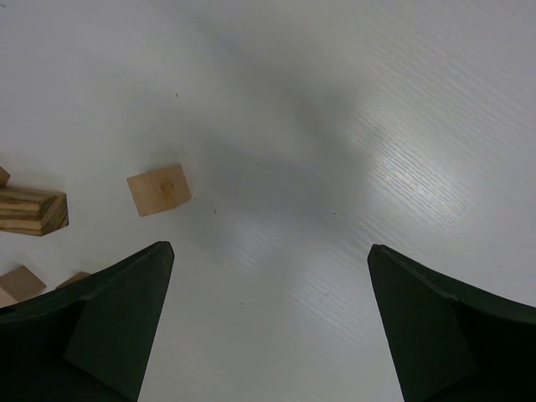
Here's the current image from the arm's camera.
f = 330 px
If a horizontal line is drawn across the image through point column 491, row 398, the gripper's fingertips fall above it.
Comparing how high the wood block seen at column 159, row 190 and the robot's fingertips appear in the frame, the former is higher.
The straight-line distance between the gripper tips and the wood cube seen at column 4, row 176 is 0.27 m.
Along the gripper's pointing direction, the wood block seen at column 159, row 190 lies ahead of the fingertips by 0.08 m.
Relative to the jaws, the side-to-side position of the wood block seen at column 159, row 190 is 0.08 m left.
